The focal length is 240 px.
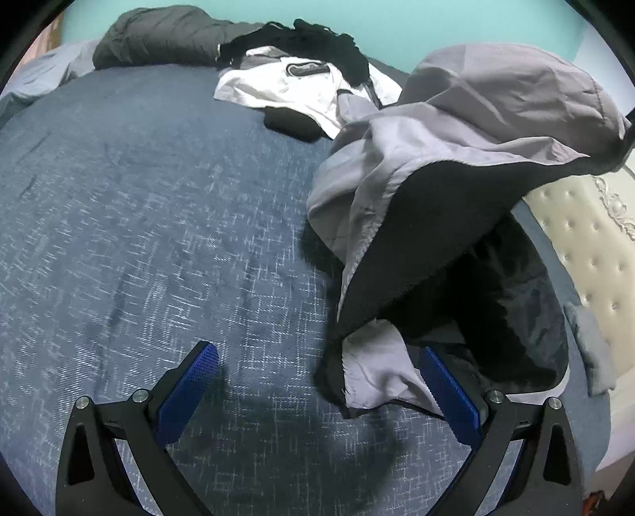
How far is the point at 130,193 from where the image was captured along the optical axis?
0.563 feet

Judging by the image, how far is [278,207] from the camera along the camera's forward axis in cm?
23.3

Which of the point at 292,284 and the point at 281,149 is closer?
the point at 292,284

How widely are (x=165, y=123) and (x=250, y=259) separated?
0.923 ft

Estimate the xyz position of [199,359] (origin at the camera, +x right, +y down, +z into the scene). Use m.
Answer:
(-0.051, 0.039, 0.091)

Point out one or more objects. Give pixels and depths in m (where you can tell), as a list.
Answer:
- grey jacket [496, 119]
- bed [139, 218]: 0.163 m

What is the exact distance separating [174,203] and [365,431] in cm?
24.3

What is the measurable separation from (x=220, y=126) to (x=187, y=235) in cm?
22.2

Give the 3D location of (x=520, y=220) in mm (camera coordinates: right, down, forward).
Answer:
(732, -174, 644)

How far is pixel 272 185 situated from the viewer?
249 mm

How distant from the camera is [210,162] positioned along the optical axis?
0.24 meters

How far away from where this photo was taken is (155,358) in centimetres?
12.0

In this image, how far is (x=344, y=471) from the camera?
0.392 feet

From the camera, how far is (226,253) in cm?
18.1

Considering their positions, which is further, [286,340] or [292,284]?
[292,284]

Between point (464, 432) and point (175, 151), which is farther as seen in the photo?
point (175, 151)

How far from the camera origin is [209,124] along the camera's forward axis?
29.2cm

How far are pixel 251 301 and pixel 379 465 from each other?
0.505 ft
